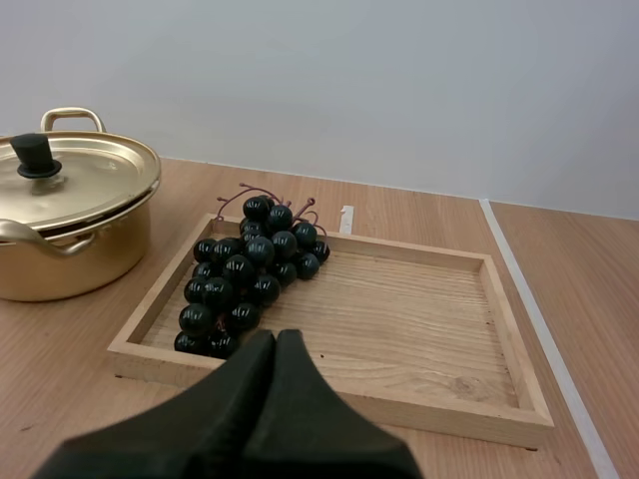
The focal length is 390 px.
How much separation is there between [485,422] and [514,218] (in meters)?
0.295

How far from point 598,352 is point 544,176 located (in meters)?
0.233

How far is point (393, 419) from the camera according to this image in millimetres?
230

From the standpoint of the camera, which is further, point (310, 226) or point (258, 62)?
point (258, 62)

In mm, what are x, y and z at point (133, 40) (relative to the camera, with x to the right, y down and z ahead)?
(-205, -219, 417)

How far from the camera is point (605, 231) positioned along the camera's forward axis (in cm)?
44.4

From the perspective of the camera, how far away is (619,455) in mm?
230

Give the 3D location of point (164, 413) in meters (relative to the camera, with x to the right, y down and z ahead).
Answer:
(-0.027, 0.029, 0.065)

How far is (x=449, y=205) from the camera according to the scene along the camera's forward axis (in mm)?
462

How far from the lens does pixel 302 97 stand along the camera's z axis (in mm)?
433

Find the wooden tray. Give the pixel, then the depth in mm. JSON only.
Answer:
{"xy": [418, 329], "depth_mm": 286}

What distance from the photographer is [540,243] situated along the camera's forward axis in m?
0.409

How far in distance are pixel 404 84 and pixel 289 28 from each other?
0.133 m

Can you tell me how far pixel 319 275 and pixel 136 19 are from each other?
33.6 cm

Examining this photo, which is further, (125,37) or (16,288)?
(125,37)

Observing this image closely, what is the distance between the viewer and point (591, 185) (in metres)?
0.451

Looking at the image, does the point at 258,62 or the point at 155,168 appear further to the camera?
the point at 258,62

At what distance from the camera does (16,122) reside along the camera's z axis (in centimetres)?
49.6
